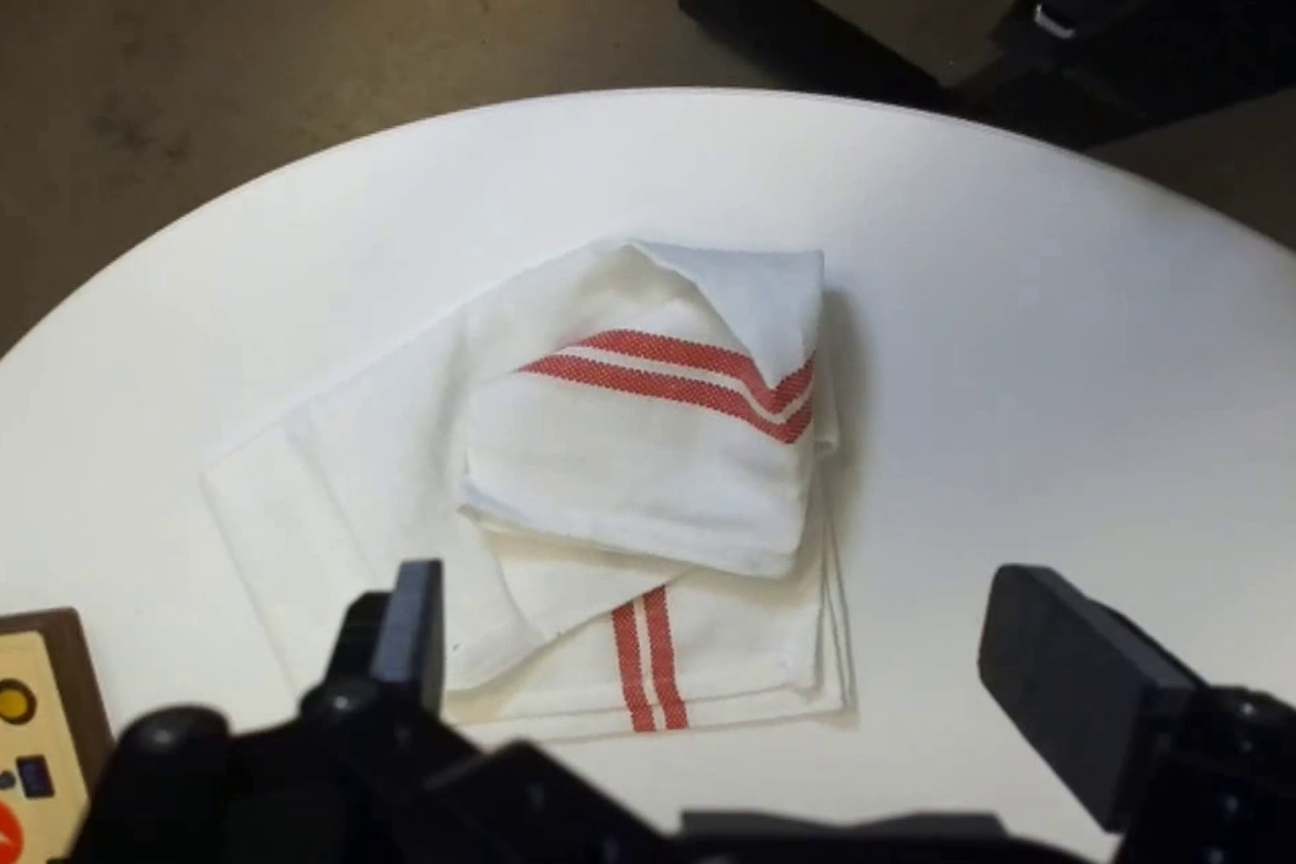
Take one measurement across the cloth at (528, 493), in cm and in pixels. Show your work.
True span ≈ 26.3 cm
Endpoints: (218, 519), (812, 471)
Span in the image = √((812 - 218)² + (519 - 471)²) = 596 px
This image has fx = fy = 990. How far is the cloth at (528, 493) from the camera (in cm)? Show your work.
Depth = focal length × true span / span in the image = 990 × 26.3 / 596 = 43.7 cm
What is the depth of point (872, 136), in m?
0.38
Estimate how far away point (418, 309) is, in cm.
43.4
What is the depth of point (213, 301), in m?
0.45
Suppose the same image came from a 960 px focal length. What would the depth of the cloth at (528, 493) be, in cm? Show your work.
Depth = focal length × true span / span in the image = 960 × 26.3 / 596 = 42.4 cm
